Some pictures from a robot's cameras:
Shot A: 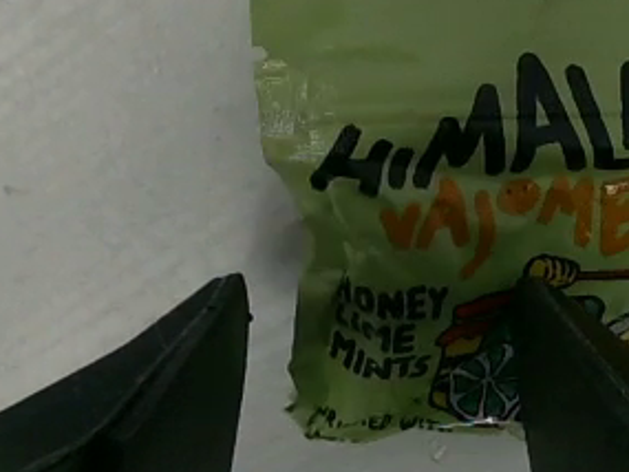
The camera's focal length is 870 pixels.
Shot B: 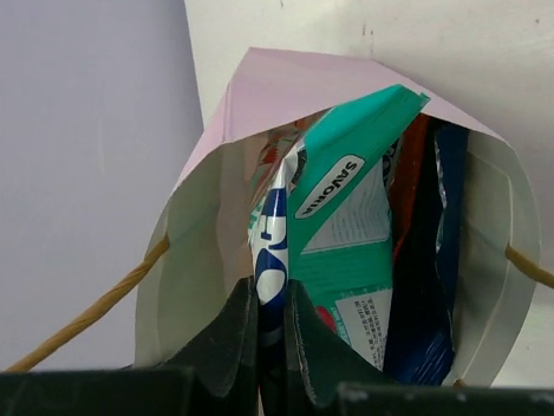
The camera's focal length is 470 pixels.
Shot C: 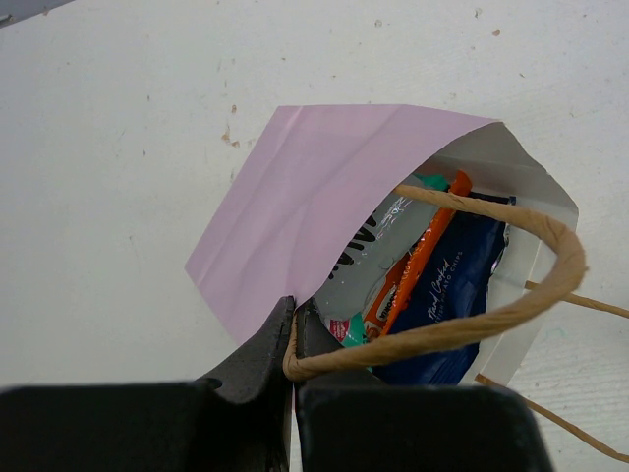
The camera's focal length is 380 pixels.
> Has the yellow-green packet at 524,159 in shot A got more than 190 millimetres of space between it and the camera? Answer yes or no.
no
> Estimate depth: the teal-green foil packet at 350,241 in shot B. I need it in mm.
171
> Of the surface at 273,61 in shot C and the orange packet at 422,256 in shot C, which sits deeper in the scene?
surface at 273,61 in shot C
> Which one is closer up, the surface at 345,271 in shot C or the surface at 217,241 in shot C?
surface at 345,271 in shot C
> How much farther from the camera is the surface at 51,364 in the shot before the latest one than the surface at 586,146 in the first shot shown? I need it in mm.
400
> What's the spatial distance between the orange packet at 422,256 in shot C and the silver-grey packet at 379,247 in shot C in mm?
27
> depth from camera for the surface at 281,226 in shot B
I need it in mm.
132
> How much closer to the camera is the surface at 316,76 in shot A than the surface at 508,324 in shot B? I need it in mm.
98
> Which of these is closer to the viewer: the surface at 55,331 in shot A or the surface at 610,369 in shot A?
surface at 610,369 in shot A
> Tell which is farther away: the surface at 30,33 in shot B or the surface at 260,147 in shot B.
surface at 30,33 in shot B
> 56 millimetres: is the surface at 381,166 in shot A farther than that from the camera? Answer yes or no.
yes
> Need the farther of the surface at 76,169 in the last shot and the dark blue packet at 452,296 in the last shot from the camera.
surface at 76,169 in the last shot
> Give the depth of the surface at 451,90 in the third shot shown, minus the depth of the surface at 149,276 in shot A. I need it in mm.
175
